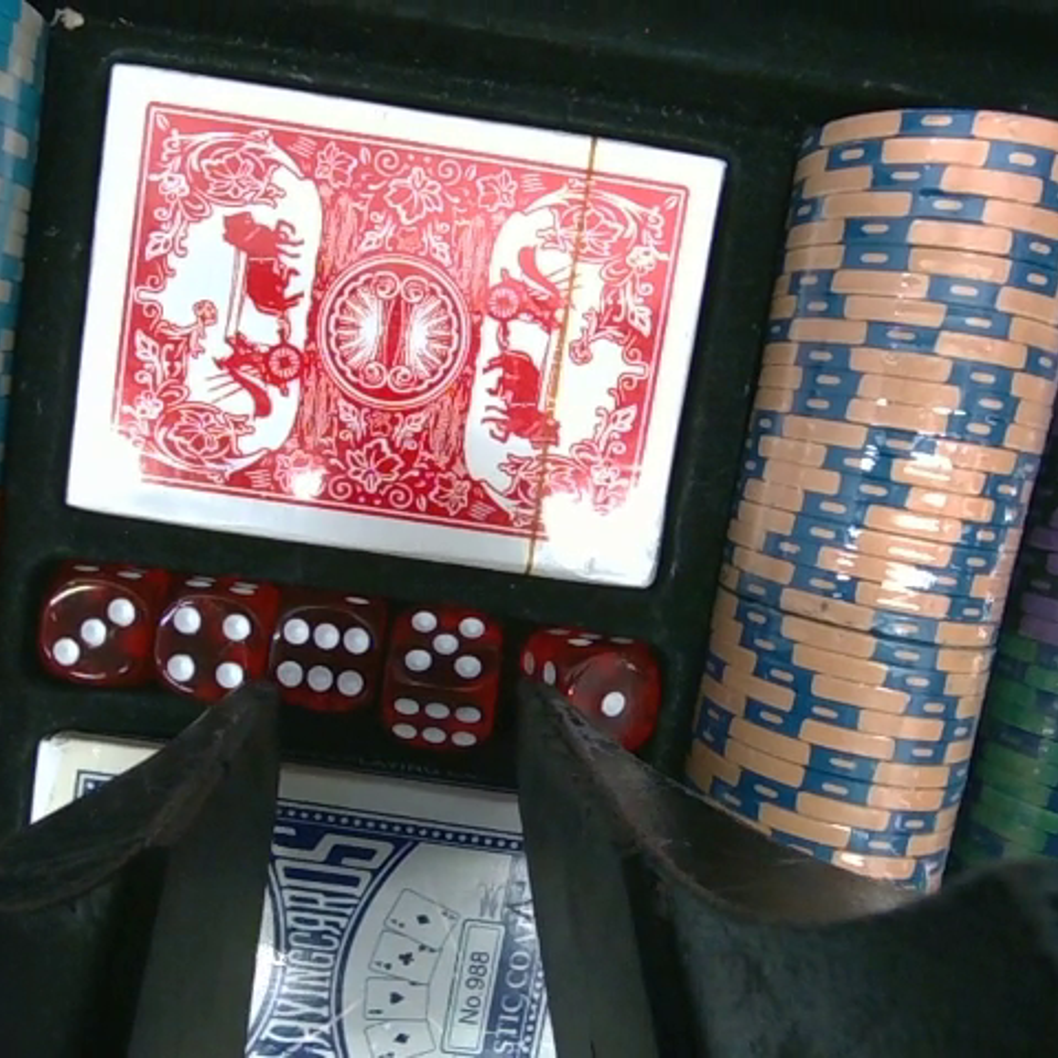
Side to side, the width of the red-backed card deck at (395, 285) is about 6.4 cm.
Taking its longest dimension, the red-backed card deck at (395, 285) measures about 9.0 cm.
